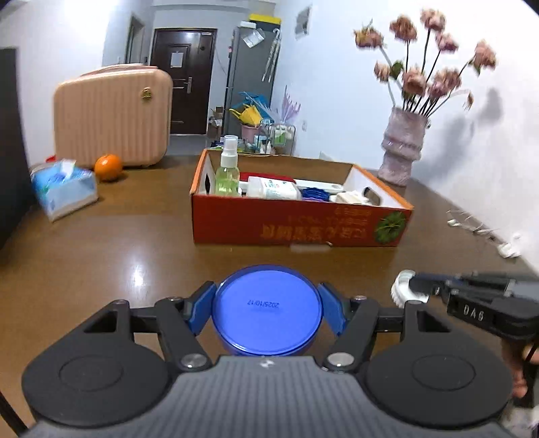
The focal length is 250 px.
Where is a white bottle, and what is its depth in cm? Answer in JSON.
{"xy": [273, 189], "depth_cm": 39.8}
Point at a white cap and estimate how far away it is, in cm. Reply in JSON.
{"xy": [404, 290], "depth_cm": 21.0}
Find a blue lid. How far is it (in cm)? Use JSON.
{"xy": [266, 308], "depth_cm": 13.7}
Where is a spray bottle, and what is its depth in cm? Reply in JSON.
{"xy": [227, 172], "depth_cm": 32.3}
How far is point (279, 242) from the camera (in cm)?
33.5
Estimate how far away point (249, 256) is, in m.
0.312
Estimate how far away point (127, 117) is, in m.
0.459
